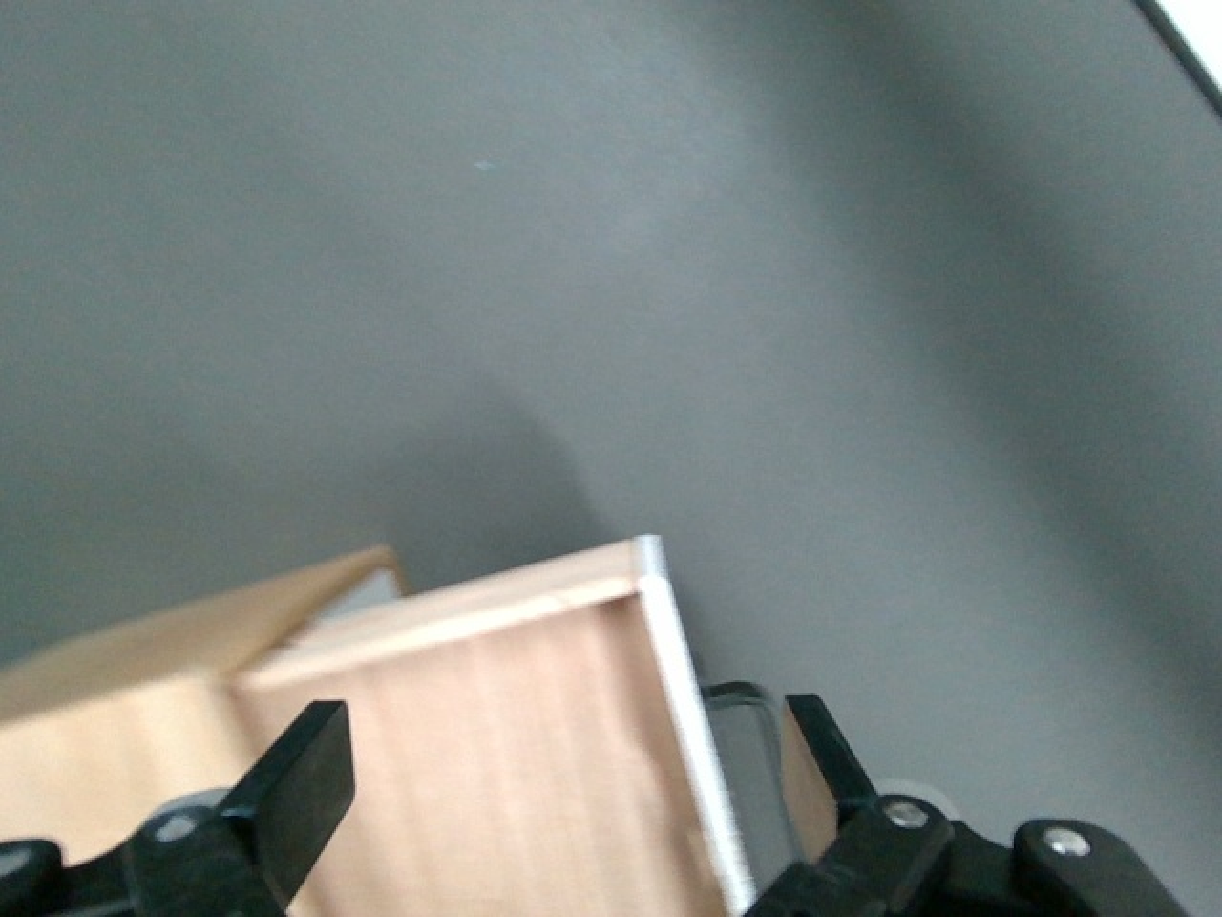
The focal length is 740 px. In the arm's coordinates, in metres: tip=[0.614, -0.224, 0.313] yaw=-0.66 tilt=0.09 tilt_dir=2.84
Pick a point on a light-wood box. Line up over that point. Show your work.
Light-wood box: at (541, 772)
Spot straight below the gripper: (631, 545)
Gap right in the image ≈ -0.051 m
Gap up in the image ≈ -0.128 m
Image right, in the arm's axes = (cos(yaw), sin(yaw)) = (cos(-0.66), sin(-0.66)) = (0.790, -0.613)
Image up, in the arm's axes = (-sin(yaw), cos(yaw)) = (0.613, 0.790)
Move = gap right × image right + gap up × image up = -0.051 × (0.790, -0.613) + (-0.128) × (0.613, 0.790) = (-0.119, -0.070) m
Target = tip + move = (0.614, -0.224) + (-0.119, -0.070) = (0.495, -0.294) m
Length of the move = √((-0.119)² + (-0.070)²) = 0.138 m
Lined up already (within 0.02 m)? 0.138 ≥ 0.02, so no
